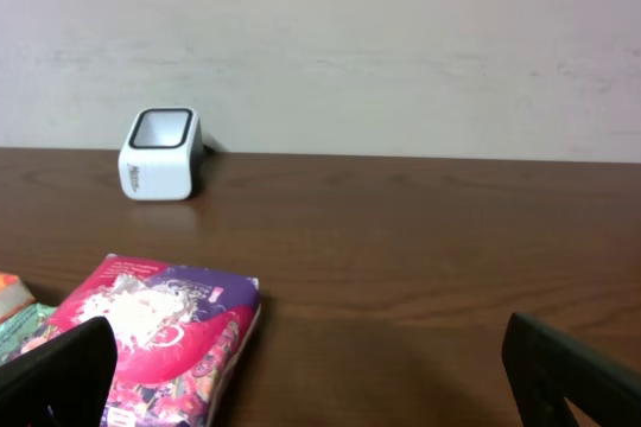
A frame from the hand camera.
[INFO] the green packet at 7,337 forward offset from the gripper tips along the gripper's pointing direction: 12.7 centimeters.
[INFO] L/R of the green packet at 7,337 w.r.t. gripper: Left.
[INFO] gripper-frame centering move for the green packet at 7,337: 20.2 centimeters left; 11.4 centimeters down.
